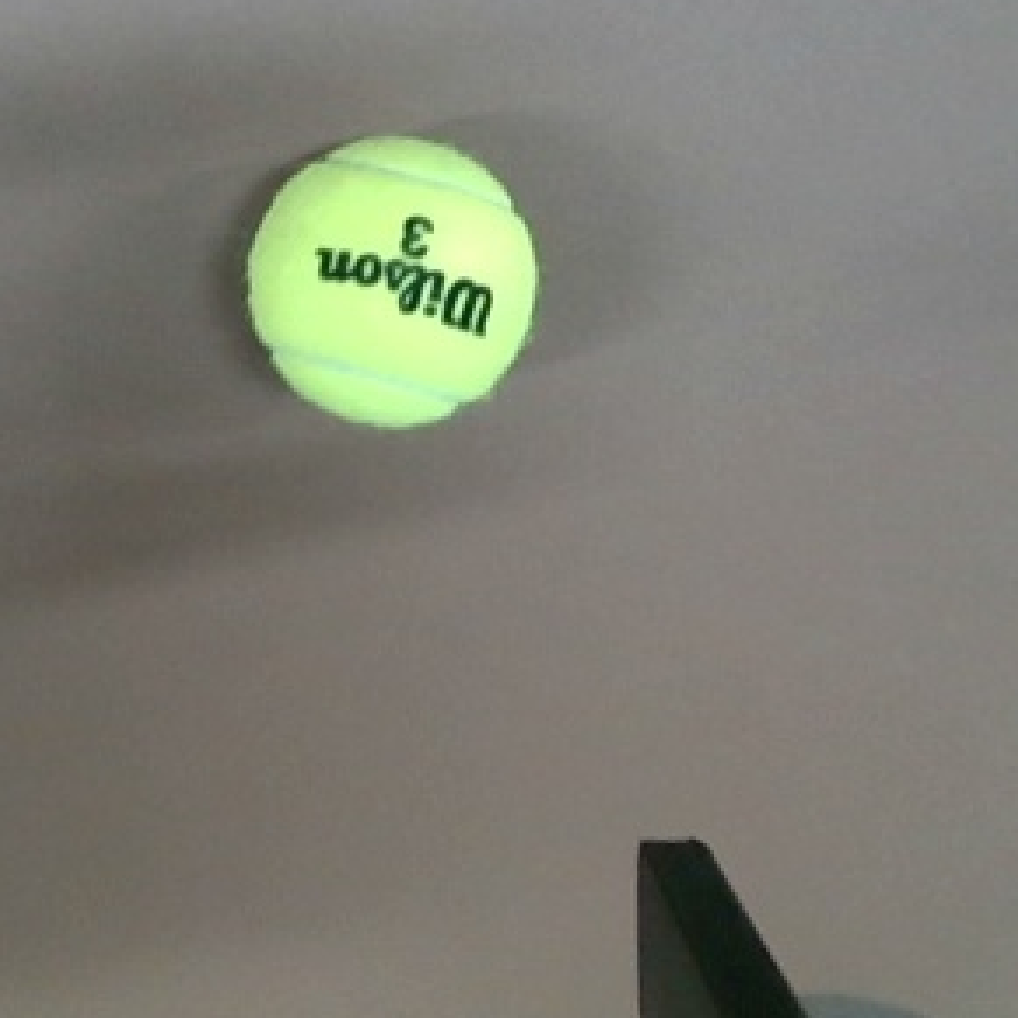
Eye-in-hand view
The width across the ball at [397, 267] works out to 6.6 cm.
